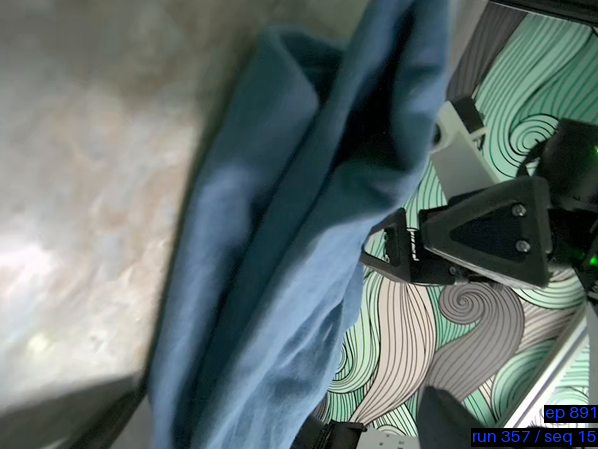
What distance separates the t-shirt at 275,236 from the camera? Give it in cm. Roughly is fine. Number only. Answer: 8
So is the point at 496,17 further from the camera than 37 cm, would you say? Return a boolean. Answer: true
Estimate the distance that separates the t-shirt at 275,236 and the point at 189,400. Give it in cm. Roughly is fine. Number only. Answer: 6
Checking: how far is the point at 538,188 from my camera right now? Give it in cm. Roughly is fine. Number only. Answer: 21
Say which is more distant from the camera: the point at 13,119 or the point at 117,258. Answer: point at 117,258
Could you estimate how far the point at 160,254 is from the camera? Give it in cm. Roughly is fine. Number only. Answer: 7
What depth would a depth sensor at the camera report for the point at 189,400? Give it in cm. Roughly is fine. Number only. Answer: 10
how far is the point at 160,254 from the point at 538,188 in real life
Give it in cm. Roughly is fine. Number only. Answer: 23
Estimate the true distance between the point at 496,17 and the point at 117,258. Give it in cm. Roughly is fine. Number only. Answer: 81
